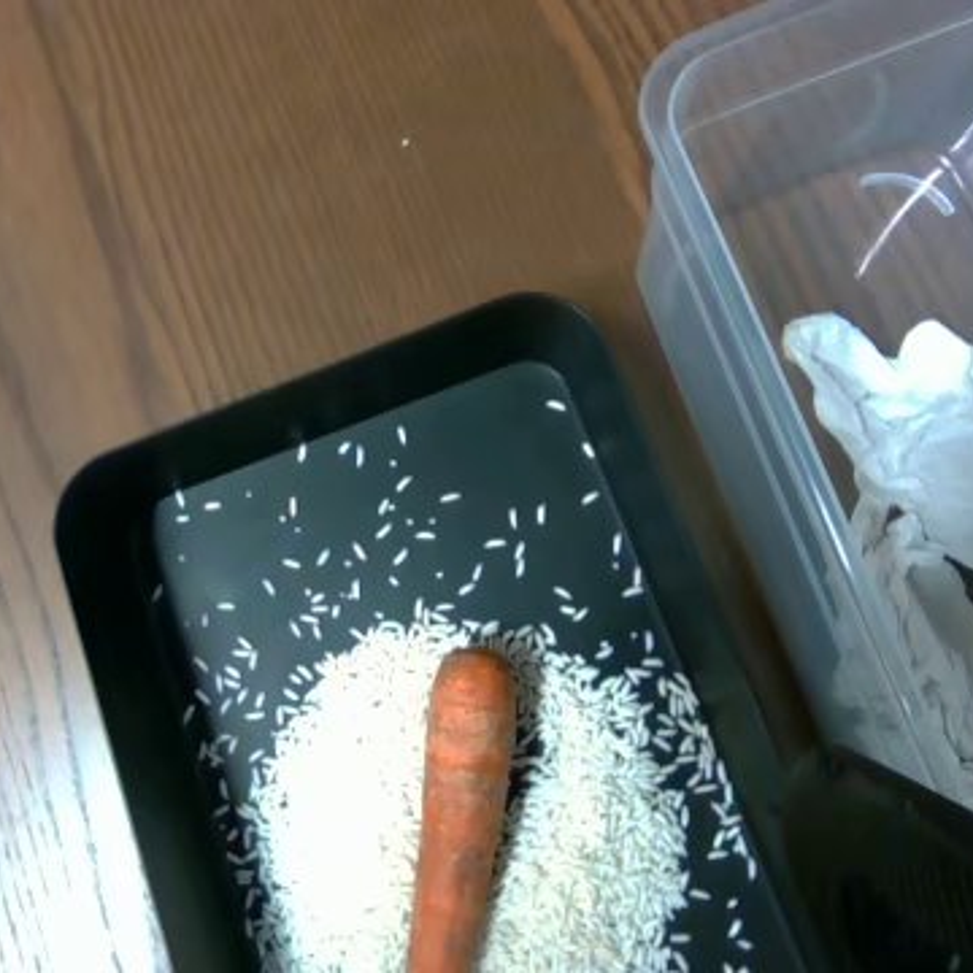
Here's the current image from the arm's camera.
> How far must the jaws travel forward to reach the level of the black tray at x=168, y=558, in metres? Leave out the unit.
0.204
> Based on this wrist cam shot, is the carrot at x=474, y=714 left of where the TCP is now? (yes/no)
no
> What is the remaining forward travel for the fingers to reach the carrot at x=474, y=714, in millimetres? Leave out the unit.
138
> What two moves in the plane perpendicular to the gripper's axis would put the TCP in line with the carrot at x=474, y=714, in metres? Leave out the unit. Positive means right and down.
0.034, 0.107
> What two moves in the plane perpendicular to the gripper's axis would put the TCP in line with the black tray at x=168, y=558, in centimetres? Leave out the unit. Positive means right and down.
-7.0, 9.1
